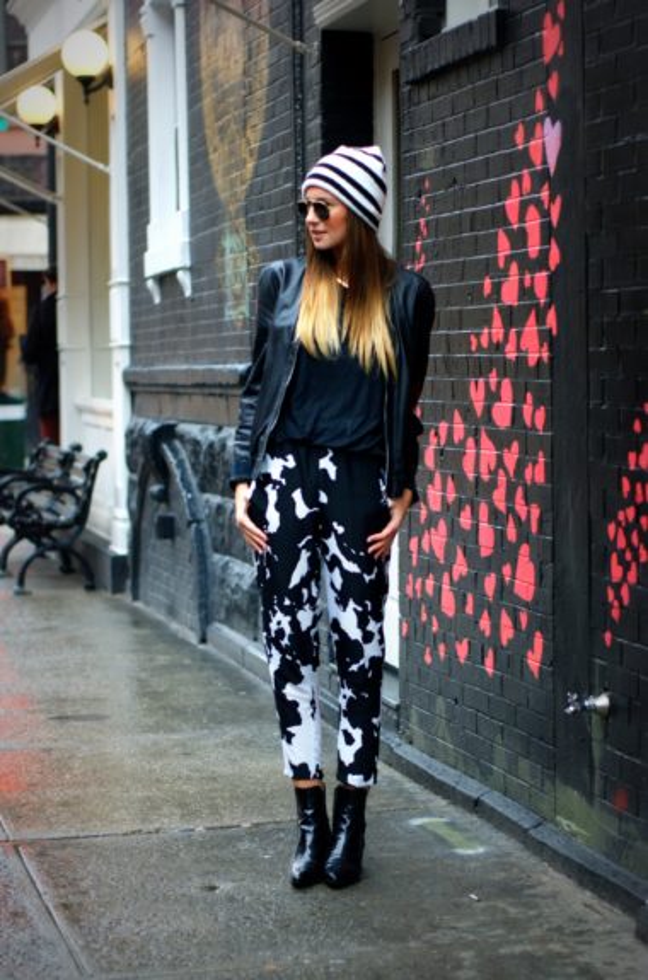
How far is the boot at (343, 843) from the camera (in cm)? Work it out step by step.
Edges: (354, 788), (340, 889)
True size ~ 24.6 cm
Apparent size = sqrt((354 - 340)**2 + (889 - 788)**2) = 102 px
Focal length ~ 2030 px
Distance = focal length * true size / apparent size = 2030 * 24.6 / 102 = 489.6 cm
